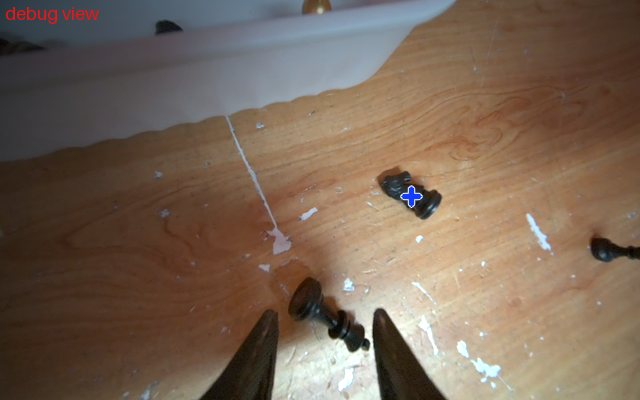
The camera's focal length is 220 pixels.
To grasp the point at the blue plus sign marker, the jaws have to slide right.
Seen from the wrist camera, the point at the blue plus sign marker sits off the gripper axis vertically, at 3 cm up.
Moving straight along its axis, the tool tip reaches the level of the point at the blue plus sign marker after 5 cm.
